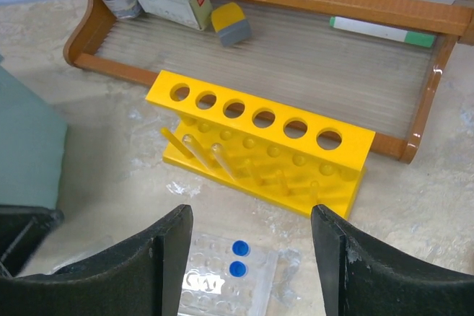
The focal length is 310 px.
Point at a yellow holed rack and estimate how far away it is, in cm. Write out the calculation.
Position in the image: (313, 174)
Edge pixels: (178, 125), (361, 179)
Size in pixels = sqrt((361 - 178)**2 + (179 - 125)**2) = 191 px
Real size ~ 23.0 cm
Distance from the camera = focal length * real size / size in pixels = 310 * 23.0 / 191 = 37.3 cm
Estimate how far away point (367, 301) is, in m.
0.08
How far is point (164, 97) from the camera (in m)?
0.32
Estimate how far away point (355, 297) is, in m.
0.09
